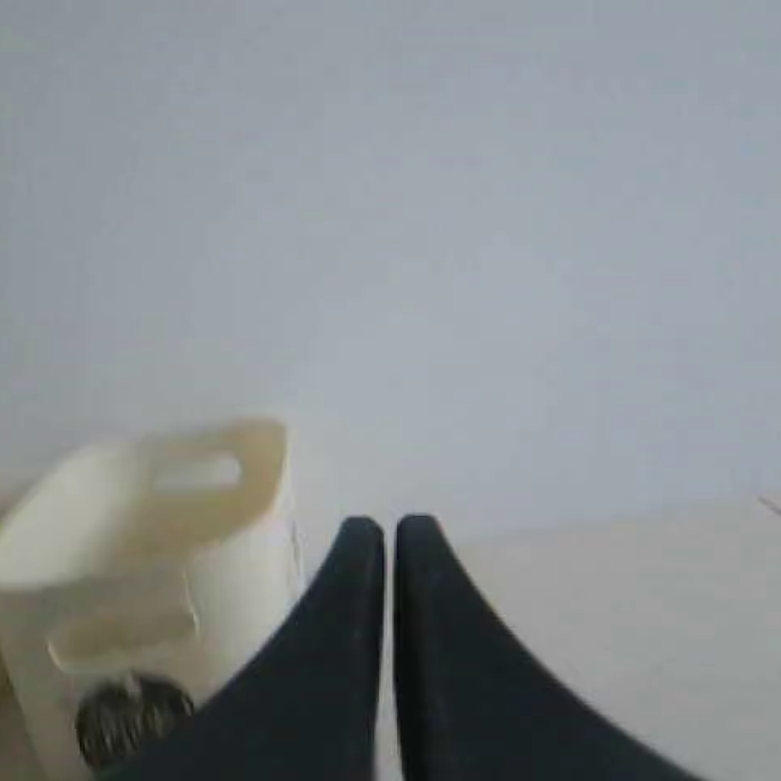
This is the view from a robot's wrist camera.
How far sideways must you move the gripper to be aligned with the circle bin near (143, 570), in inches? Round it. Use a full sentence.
With respect to the gripper tips, the lateral displacement of the circle bin near (143, 570) is 5 inches left.
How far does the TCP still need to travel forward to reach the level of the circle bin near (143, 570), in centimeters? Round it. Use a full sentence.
The fingertips would draw level with the circle bin near (143, 570) after a forward move of 26 centimeters.
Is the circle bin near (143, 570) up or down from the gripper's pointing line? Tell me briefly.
It's down.
